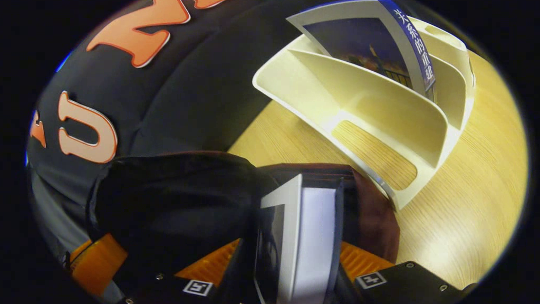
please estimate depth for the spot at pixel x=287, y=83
roughly 23.7cm
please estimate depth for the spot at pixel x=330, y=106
roughly 28.7cm
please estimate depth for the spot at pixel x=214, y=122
roughly 48.5cm
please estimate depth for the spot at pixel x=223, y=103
roughly 45.0cm
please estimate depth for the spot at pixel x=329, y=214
roughly 7.8cm
